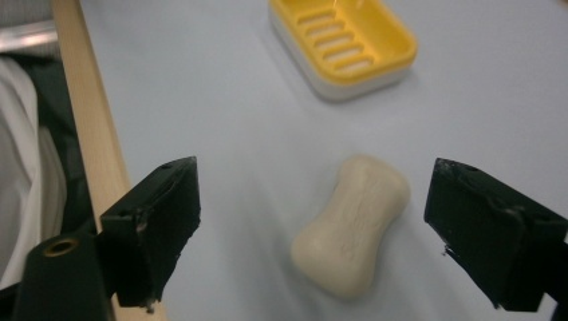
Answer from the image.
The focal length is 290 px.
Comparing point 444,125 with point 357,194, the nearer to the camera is point 357,194.
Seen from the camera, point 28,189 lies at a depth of 234 mm.
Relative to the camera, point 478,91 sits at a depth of 273 mm.
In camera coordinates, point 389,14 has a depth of 259 mm.
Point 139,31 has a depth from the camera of 279 mm.
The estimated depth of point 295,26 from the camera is 244 mm.
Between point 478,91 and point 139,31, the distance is 328 mm.
